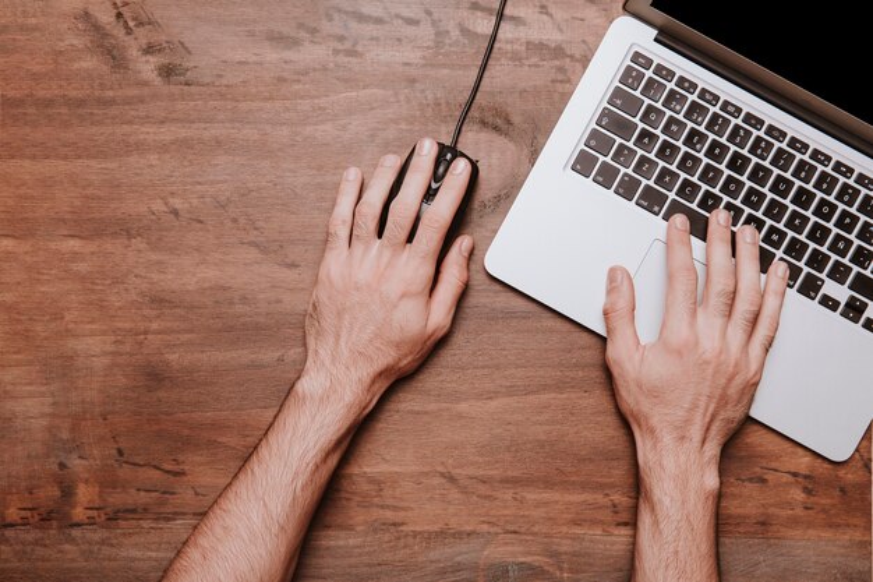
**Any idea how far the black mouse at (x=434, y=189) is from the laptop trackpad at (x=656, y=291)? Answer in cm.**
Around 19.3 cm.

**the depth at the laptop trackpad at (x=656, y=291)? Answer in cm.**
Around 91.0 cm.

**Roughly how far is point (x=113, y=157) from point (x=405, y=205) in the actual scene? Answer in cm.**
Around 24.0 cm.

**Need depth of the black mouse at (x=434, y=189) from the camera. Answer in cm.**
Around 91.7 cm.

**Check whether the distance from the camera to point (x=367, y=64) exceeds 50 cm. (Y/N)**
Y.

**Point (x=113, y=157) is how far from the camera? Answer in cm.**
Around 93.3 cm.

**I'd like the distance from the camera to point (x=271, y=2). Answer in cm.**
Around 93.3 cm.

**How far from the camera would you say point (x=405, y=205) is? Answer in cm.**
Around 92.2 cm.

